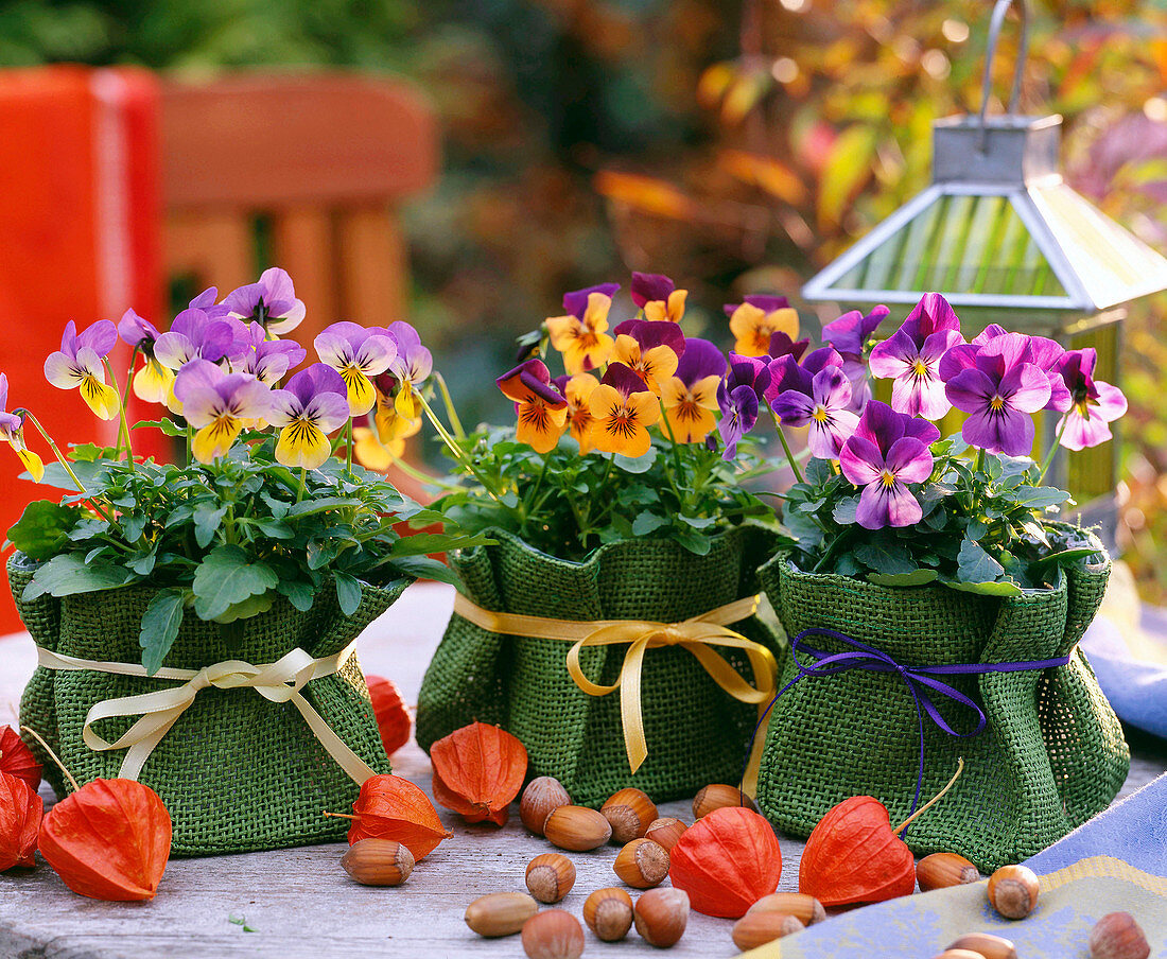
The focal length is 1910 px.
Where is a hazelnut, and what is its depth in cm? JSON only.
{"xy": [791, 907], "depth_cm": 57.8}
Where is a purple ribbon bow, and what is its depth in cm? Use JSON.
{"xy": [908, 676], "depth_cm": 62.4}
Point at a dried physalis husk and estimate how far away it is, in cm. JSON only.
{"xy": [108, 840], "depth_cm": 59.2}
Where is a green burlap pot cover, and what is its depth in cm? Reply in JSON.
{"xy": [222, 732], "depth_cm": 63.1}
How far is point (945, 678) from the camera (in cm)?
62.7
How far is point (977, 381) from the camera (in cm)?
58.8
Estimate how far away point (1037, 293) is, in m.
0.709
